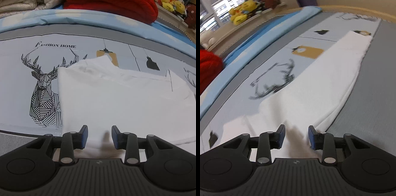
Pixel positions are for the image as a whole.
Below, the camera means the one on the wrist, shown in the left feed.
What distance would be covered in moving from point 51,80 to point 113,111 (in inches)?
5.94

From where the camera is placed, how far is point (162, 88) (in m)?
0.301

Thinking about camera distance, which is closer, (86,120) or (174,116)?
(86,120)

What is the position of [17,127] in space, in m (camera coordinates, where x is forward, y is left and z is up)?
(0.169, 0.154, -0.055)

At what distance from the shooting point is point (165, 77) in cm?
33.0

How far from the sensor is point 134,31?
1.407 feet

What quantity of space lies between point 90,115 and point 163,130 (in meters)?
0.169

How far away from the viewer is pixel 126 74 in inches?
11.44

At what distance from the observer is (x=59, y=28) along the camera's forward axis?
1.137ft

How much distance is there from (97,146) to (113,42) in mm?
340

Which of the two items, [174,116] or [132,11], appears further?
[132,11]

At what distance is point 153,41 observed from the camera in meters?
0.462

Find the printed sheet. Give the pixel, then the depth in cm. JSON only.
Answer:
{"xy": [12, 84], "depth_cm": 20.6}

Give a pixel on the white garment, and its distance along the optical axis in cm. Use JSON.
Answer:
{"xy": [125, 102], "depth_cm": 24.6}

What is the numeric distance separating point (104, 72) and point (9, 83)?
23.7 cm

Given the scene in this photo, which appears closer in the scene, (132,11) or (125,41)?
(125,41)

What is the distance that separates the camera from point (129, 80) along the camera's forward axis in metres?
0.283

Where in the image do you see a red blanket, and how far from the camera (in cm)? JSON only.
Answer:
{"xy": [118, 9], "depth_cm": 47.3}

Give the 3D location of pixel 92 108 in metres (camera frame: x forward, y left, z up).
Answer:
(0.222, 0.010, -0.021)

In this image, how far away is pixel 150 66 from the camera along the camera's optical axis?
341mm
